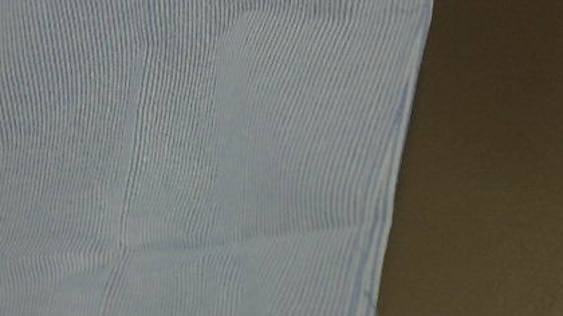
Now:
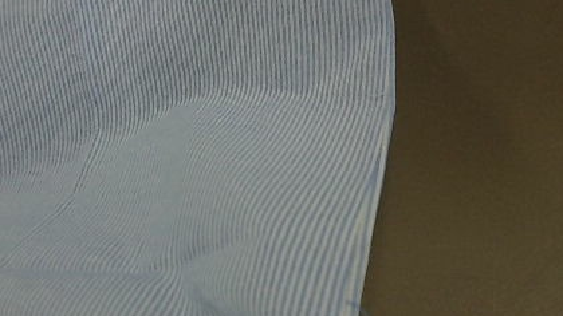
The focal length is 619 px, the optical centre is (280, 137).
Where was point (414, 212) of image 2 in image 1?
[467, 156]
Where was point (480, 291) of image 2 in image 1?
[530, 238]
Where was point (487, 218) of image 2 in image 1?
[541, 164]
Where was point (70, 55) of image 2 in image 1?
out of view
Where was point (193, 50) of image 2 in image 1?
out of view
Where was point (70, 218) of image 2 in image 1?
[120, 153]
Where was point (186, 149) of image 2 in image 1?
[241, 86]
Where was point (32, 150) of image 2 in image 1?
[84, 86]
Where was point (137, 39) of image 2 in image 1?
out of view
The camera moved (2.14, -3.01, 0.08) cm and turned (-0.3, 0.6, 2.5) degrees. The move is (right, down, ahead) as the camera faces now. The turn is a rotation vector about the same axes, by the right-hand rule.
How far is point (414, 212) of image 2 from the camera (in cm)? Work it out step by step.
Match in image 1: (467, 156)
Lens distortion: small
With the camera's turn undone = (467, 156) rotated by (0.3, -0.6, -2.5) degrees = (461, 145)
Disparity in y = 145 - 212 = -67 px
Pixels from centre = 145 - 137 = 8 px
Depth = (focal length * move down - pixels from centre * move ahead) / disparity = (619 * (-3.01) - 8 * 0.08) / (-67) = (-1863.19 - 0.64) / (-67) = -1863.83 / (-67) = 27.8 cm
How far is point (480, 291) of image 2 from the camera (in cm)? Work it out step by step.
Match in image 1: (530, 238)
Lens distortion: small
With the camera's turn undone = (530, 238) rotated by (0.3, -0.6, -2.5) degrees = (526, 223)
Disparity in y = 223 - 291 = -68 px
Pixels from centre = 223 - 137 = 86 px
Depth = (focal length * move down - pixels from centre * move ahead) / disparity = (619 * (-3.01) - 86 * 0.08) / (-68) = (-1863.19 - 6.88) / (-68) = -1870.07 / (-68) = 27.5 cm
